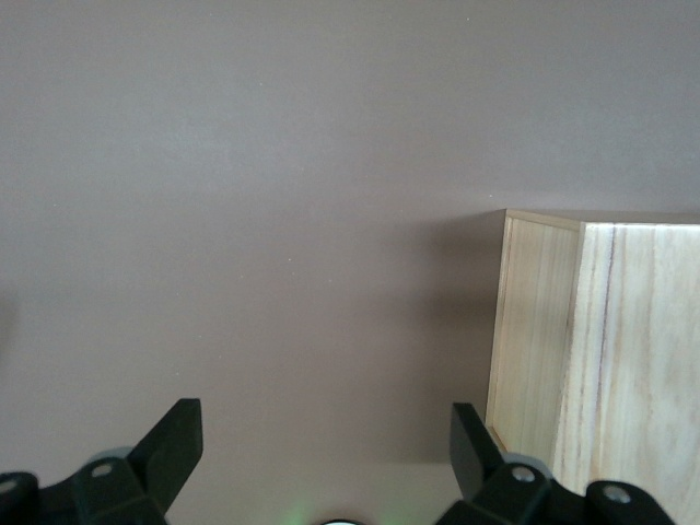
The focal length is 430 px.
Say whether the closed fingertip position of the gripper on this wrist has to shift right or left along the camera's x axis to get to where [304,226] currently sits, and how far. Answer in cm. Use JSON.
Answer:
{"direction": "left", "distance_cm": 6.0}

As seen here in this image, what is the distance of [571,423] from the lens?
44.4cm

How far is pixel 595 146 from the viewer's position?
1.955ft

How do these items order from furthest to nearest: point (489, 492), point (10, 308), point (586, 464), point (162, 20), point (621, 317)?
point (10, 308) → point (162, 20) → point (586, 464) → point (621, 317) → point (489, 492)

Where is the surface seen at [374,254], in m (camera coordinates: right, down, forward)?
(0.031, -0.019, 0.622)

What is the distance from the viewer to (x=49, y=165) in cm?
59.9

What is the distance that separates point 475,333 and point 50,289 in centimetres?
64.1

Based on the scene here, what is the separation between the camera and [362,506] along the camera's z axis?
692 millimetres

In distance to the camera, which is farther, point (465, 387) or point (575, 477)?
point (465, 387)

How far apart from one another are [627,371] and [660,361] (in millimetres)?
34

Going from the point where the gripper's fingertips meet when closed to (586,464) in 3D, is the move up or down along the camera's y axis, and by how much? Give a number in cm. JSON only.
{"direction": "down", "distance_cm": 15.1}

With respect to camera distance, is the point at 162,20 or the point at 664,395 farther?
the point at 162,20

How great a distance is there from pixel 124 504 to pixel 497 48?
25.45 inches

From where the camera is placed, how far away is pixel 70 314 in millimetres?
636

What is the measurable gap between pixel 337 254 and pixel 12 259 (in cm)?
48.1

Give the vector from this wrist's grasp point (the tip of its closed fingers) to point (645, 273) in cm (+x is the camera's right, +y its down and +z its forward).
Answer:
(29.7, -5.6, 24.7)

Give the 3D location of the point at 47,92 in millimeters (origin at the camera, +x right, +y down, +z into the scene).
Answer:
(-424, -242, 582)

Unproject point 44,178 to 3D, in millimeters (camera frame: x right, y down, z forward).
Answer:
(-443, -127, 602)

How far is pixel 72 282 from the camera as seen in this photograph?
627 millimetres

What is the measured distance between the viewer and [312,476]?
0.683 meters

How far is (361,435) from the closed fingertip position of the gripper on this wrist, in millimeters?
547

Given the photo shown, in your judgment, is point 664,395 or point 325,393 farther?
point 325,393

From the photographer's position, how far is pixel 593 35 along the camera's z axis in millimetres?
571

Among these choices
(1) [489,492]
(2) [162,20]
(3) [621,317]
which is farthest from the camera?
(2) [162,20]

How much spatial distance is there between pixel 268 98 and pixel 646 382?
569 millimetres

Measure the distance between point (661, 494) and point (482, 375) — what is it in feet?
0.820

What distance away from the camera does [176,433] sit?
0.424 ft
